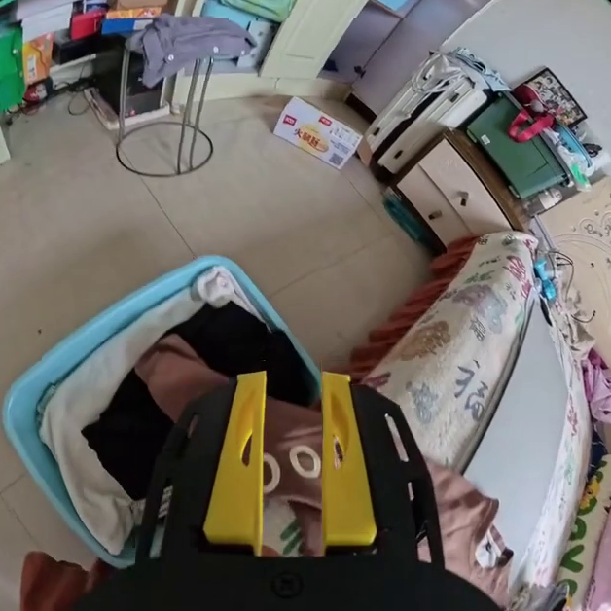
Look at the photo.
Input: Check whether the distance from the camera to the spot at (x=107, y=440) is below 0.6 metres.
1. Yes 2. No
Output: 1.
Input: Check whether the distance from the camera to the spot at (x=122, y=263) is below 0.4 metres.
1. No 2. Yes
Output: 1.
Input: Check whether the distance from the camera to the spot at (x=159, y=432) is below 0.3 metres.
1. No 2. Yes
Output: 1.
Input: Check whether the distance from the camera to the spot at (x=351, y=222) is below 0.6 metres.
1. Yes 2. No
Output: 2.
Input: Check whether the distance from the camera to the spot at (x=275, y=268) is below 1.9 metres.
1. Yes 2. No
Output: 1.
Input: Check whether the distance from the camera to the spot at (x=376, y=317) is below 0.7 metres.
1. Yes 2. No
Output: 2.
